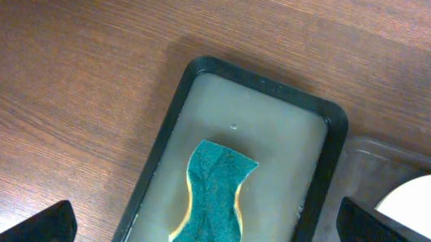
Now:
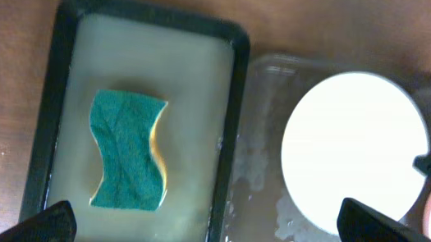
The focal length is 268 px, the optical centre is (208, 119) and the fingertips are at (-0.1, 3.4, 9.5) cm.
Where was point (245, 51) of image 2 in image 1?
[342, 131]
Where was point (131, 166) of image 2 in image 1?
[215, 216]
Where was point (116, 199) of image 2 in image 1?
out of view
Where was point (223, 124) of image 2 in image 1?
[305, 195]
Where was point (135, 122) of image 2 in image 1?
[228, 176]
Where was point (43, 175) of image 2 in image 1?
[136, 204]
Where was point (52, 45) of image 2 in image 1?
[175, 93]
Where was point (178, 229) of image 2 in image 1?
out of view
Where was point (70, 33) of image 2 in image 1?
[188, 86]
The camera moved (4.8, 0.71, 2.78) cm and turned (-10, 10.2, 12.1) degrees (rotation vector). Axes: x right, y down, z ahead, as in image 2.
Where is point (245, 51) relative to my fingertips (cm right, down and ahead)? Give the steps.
In image 1: (342, 131)
Lens distortion: small
With the camera's turn undone = (342, 131) rotated by (10, -10.2, -12.1) degrees = (283, 63)
Disparity in x = 283 - 245 = 38 px
Pixels from centre = 283 - 208 = 75 px
Depth = (focal length * move right - pixels from centre * move ahead) / disparity = (268 * 4.8 - 75 * 2.78) / 38 = (1286.4 - 208.5) / 38 = 1077.9 / 38 = 28.4 cm
Right of the camera = (x - centre x) * depth / focal length = (245 - 208) * 28.4 / 268 = 3.9 cm
Down from the camera = (y - centre y) * depth / focal length = (51 - 119) * 28.4 / 268 = -7.2 cm
Offset = (right, down, depth) - fingertips = (3.9, -7.2, 28.4) - (-0.1, 3.4, 9.5) = (4.0, -10.6, 18.9) cm
Between the fingers? no
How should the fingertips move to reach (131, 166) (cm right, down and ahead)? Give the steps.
In image 1: (215, 216)
Lens distortion: small
With the camera's turn undone = (215, 216) rotated by (10, -10.2, -12.1) degrees = (183, 168)
Disparity in x = 183 - 131 = 52 px
Pixels from centre = 183 - 208 = -25 px
Depth = (focal length * move right - pixels from centre * move ahead) / disparity = (268 * 4.8 - (-25) * 2.78) / 52 = (1286.4 - (-69.5)) / 52 = 1355.9 / 52 = 26.1 cm
Right of the camera = (x - centre x) * depth / focal length = (131 - 208) * 26.1 / 268 = -7.5 cm
Down from the camera = (y - centre y) * depth / focal length = (166 - 119) * 26.1 / 268 = 4.6 cm
Offset = (right, down, depth) - fingertips = (-7.5, 4.6, 26.1) - (-0.1, 3.4, 9.5) = (-7.4, 1.2, 16.6) cm
Between the fingers? no
